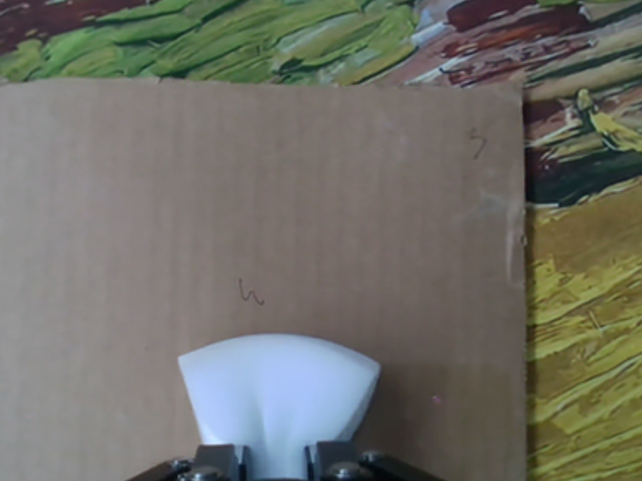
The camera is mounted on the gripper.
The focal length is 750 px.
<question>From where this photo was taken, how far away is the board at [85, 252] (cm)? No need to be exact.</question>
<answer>28 cm</answer>
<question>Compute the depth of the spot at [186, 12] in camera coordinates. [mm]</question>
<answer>291 mm</answer>
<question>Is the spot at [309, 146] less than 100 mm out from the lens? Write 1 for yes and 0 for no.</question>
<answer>0</answer>
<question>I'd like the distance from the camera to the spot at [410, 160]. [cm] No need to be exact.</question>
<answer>29 cm</answer>
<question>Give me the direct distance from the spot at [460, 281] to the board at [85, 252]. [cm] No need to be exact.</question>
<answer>14 cm</answer>
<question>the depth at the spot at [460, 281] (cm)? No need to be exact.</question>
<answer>29 cm</answer>
